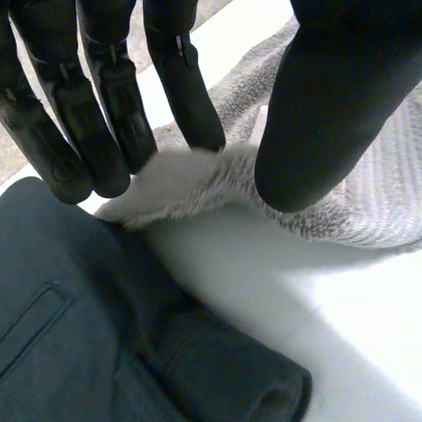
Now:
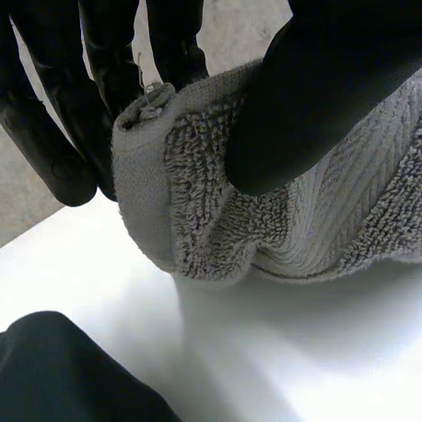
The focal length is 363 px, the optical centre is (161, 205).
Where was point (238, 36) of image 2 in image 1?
out of view
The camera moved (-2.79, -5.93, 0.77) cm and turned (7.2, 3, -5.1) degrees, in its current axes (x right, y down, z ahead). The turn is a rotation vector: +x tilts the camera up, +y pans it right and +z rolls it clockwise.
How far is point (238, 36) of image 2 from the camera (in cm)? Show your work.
Same point in image 1: out of view, so can't triangulate
Depth by eye ~ 61.9 cm
